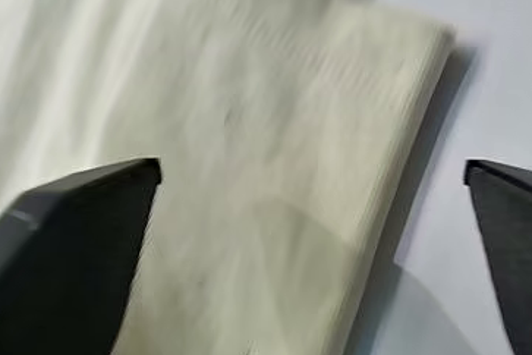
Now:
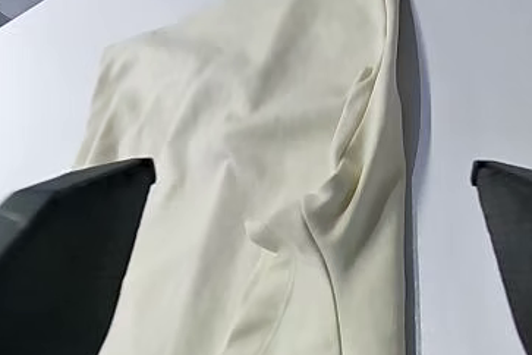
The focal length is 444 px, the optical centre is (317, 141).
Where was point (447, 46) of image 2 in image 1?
out of view
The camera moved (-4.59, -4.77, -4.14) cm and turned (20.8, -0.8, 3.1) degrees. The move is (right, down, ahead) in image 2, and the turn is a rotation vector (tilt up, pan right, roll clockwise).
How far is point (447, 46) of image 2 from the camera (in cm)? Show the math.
Match in image 1: out of view, so can't triangulate
Estimated depth ≈ 22.3 cm
